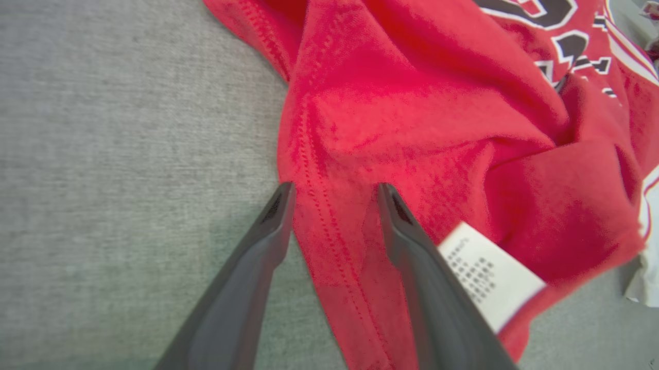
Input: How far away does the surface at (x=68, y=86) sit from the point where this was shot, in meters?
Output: 0.083 meters
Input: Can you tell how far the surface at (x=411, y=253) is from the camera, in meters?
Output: 0.074 meters
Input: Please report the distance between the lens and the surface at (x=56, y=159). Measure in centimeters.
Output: 7.8 centimeters
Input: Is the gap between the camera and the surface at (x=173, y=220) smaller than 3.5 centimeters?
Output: no
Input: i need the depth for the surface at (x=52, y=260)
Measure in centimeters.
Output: 7.4 centimeters
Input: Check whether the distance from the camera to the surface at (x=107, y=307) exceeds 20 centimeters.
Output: no
